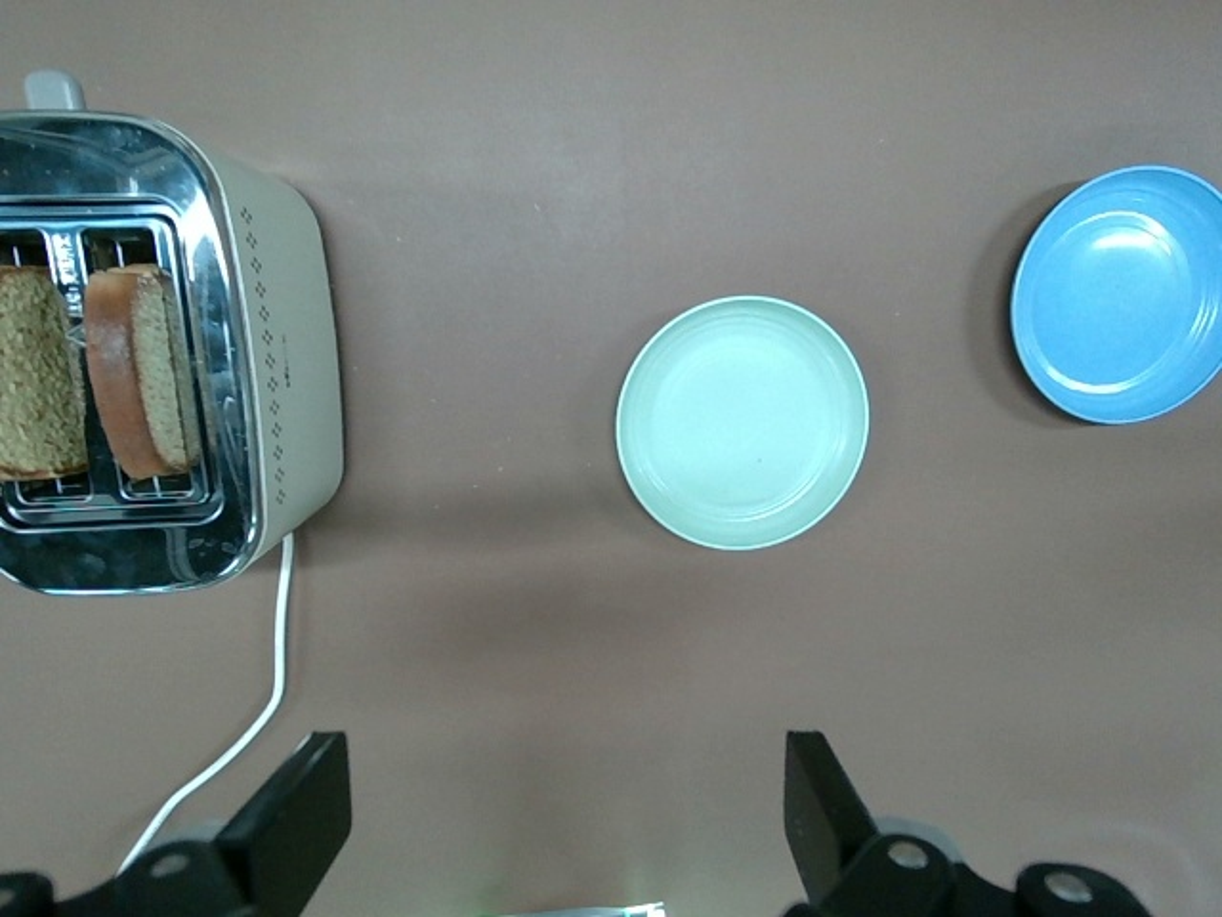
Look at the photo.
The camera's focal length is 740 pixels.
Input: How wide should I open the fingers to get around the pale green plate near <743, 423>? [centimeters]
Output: 20.1cm
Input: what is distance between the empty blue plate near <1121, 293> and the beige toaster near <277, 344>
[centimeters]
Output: 63.0cm
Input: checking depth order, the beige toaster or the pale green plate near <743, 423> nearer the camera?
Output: the beige toaster
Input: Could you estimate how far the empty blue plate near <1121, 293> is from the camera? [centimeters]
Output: 59.1cm
